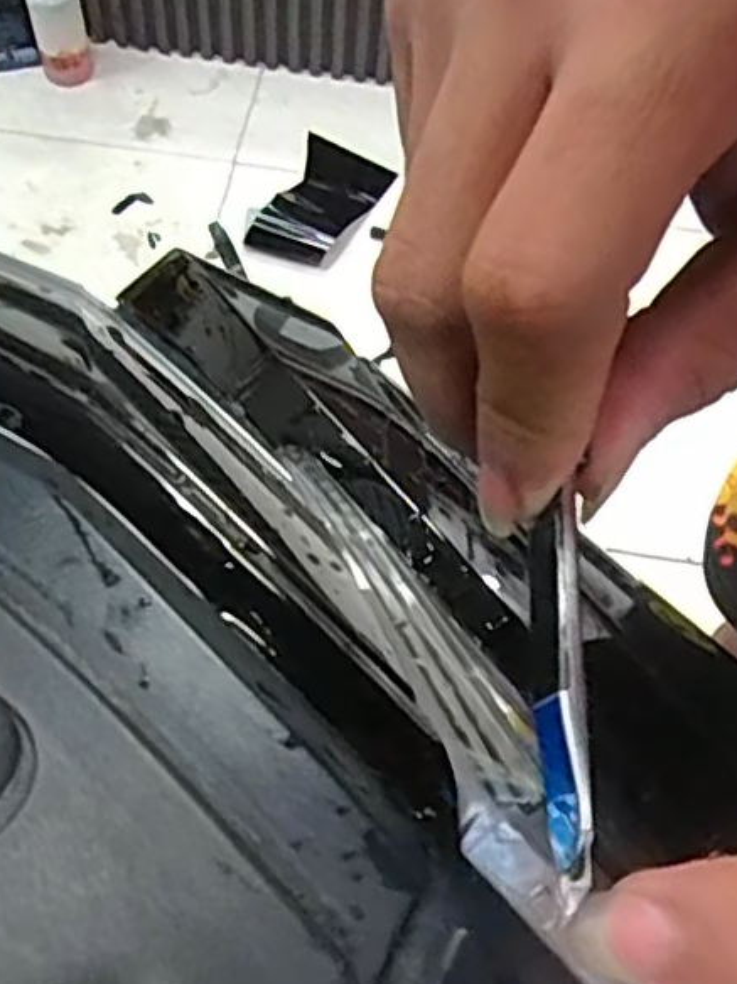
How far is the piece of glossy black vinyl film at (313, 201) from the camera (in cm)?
163.5
